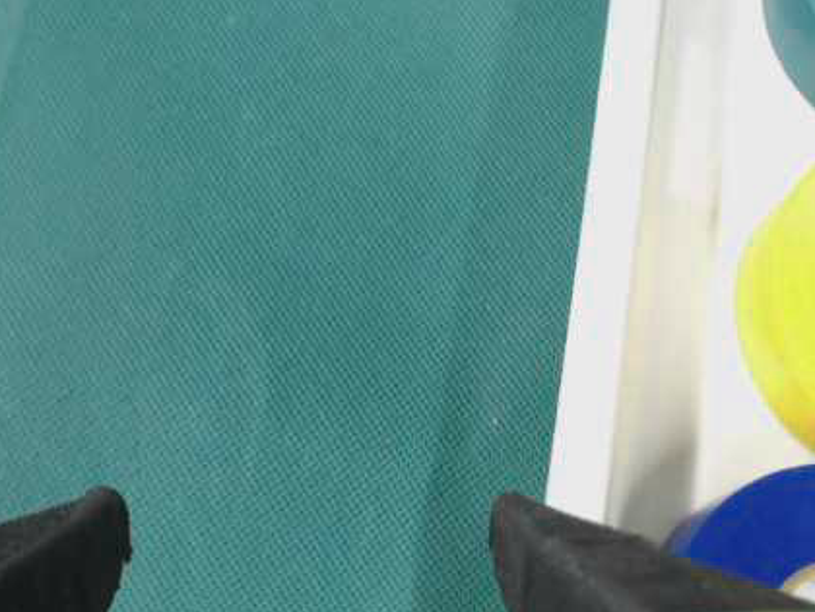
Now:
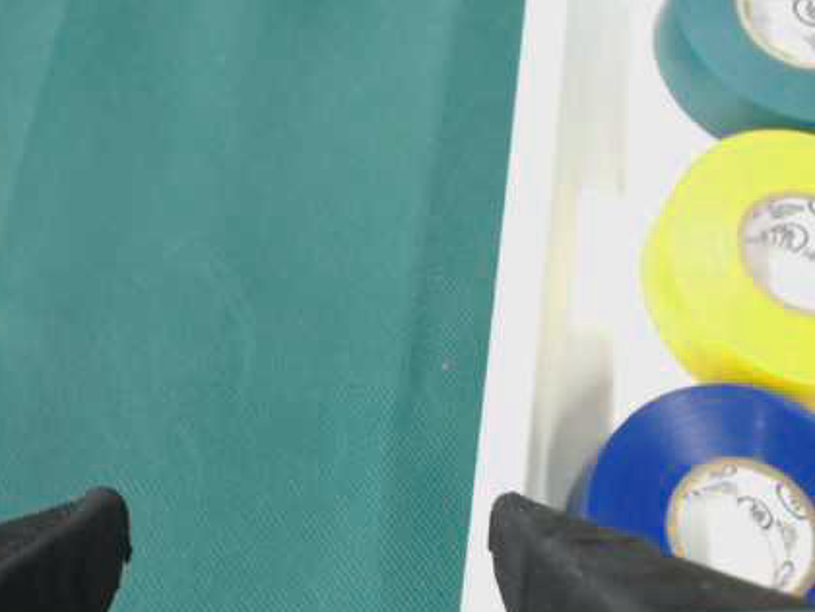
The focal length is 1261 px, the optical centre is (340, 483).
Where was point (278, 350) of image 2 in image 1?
[294, 400]
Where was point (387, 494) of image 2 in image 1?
[420, 583]
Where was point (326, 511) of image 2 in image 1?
[348, 606]
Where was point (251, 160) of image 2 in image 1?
[266, 152]
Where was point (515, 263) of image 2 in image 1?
[589, 331]
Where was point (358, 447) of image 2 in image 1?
[387, 524]
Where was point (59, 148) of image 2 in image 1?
[32, 137]
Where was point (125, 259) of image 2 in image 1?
[110, 282]
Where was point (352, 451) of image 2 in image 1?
[380, 529]
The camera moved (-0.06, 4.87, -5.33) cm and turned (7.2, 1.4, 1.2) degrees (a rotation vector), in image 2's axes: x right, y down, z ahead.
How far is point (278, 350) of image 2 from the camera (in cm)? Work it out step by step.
Same point in image 1: (294, 400)
Lens distortion: small
Without the rotation = (294, 400) rotated by (-7.2, -1.4, -1.2) degrees = (263, 560)
Shift in y = 560 - 350 = 210 px
Pixels from centre = 560 - 483 = 77 px
Depth = (focal length * move down - pixels from centre * move ahead) / shift = (1261 * 4.87 - 77 * (-5.33)) / 210 = (6141.07 - (-410.41)) / 210 = 6551.48 / 210 = 31.2 cm
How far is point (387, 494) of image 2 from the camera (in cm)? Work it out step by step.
Same point in image 1: (420, 583)
Lens distortion: small
Without the rotation = (420, 583) rotated by (-7.2, -1.4, -1.2) degrees = (394, 743)
Shift in y = 743 - 494 = 249 px
Pixels from centre = 743 - 483 = 260 px
Depth = (focal length * move down - pixels from centre * move ahead) / shift = (1261 * 4.87 - 260 * (-5.33)) / 249 = (6141.07 - (-1385.8)) / 249 = 7526.87 / 249 = 30.2 cm
